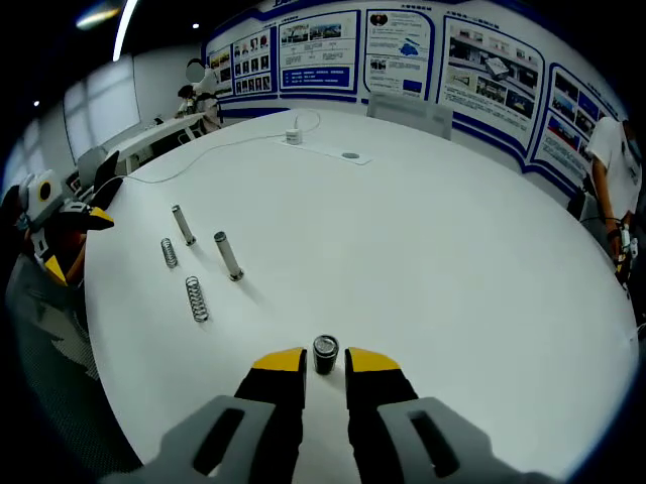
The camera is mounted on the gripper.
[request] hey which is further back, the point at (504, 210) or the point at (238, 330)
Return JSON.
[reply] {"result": "point at (504, 210)"}
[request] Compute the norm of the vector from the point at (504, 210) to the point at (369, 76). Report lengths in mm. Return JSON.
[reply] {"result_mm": 2092}
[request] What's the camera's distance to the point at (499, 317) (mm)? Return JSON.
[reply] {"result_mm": 176}
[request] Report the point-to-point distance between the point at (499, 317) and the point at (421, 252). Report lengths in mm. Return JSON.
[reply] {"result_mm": 130}
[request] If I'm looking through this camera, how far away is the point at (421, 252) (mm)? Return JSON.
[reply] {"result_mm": 245}
